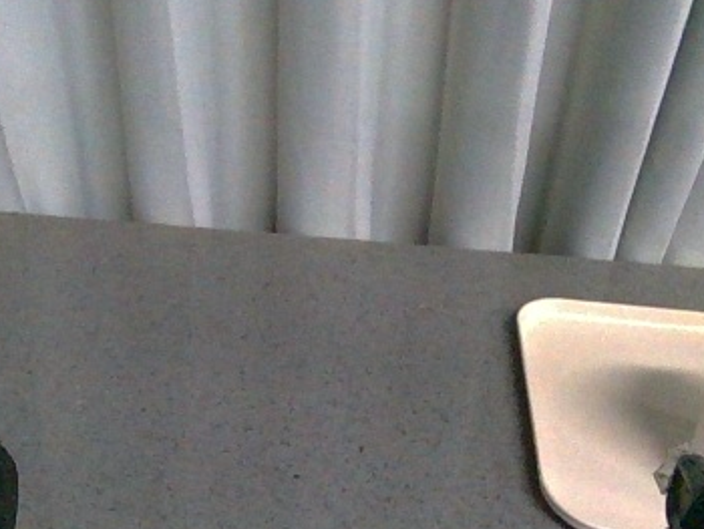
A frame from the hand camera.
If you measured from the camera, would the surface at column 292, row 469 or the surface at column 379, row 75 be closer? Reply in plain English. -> The surface at column 292, row 469, by the look of it.
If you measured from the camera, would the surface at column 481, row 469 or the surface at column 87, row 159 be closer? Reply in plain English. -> The surface at column 481, row 469, by the look of it.
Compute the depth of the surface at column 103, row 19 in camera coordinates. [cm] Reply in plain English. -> About 62.2 centimetres.
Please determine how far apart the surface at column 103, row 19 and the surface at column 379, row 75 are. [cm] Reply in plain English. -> About 22.0 centimetres apart.
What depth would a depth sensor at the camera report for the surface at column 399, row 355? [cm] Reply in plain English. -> I'd say 54.7 centimetres.
